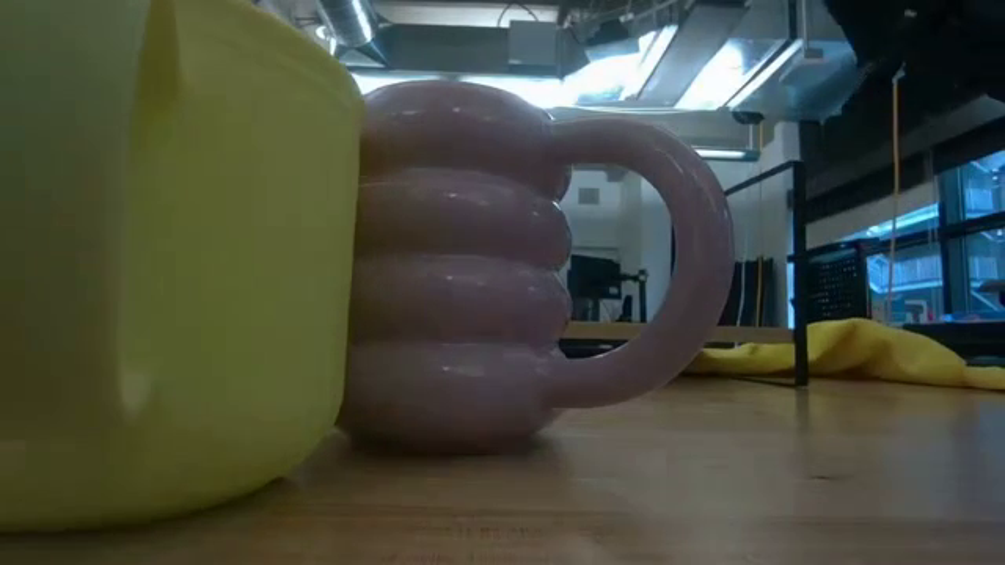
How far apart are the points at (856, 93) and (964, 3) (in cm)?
9.3
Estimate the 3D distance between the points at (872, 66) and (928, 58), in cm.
9.5
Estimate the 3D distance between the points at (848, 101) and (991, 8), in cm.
11.0
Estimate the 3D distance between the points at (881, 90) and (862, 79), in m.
0.05
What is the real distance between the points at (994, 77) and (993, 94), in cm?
1.8
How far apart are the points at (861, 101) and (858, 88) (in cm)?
1.2
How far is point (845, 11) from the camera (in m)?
0.43
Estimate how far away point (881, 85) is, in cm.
45.2
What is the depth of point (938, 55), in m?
0.39
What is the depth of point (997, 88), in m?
0.39
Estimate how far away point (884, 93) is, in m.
0.45
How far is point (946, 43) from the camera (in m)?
0.39
